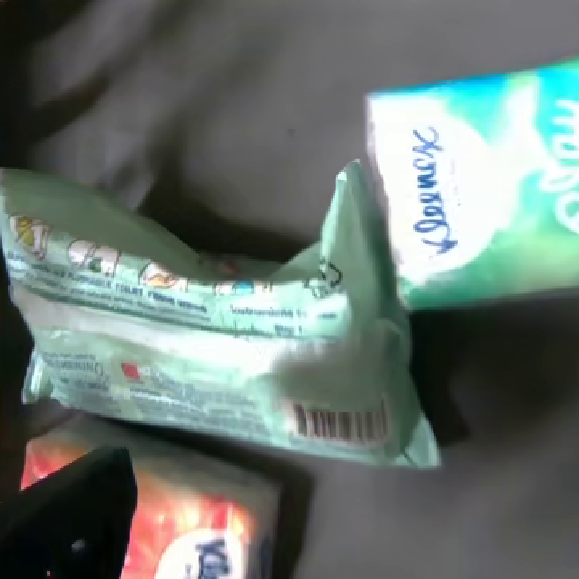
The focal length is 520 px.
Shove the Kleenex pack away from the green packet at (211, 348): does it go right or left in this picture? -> right
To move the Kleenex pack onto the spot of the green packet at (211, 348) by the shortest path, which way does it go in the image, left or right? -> left
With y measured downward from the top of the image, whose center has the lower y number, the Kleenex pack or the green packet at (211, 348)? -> the Kleenex pack
